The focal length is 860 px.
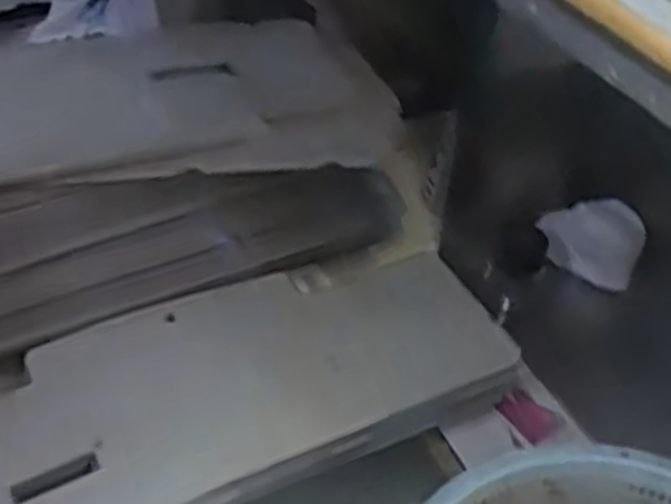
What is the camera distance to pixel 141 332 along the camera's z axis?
0.599 metres

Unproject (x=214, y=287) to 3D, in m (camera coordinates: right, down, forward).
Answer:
(-0.091, 0.026, 0.649)

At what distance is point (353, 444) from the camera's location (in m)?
0.561

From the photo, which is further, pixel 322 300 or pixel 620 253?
pixel 620 253

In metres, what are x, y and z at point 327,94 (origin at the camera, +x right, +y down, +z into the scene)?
(-0.006, -0.122, 0.663)

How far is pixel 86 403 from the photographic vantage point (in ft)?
1.825

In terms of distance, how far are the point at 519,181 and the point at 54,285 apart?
413 mm

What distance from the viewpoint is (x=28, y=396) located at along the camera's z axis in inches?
21.86

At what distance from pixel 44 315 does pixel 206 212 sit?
0.135m

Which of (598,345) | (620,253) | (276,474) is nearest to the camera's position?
(276,474)

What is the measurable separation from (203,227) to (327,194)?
0.378 feet

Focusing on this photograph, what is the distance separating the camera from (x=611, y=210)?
0.741 meters

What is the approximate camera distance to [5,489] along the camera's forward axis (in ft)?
1.657

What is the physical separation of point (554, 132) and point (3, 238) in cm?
47.0

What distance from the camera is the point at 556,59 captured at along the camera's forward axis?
718mm

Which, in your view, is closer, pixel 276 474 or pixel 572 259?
pixel 276 474

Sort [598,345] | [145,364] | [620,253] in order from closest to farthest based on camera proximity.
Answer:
[145,364]
[620,253]
[598,345]

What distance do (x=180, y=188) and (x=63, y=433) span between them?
0.589ft

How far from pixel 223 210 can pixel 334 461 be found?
0.200 metres

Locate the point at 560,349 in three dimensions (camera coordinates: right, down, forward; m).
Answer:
(0.225, 0.097, 0.871)

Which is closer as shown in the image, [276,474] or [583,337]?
[276,474]

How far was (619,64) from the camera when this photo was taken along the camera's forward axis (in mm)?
362

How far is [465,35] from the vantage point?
0.860 m
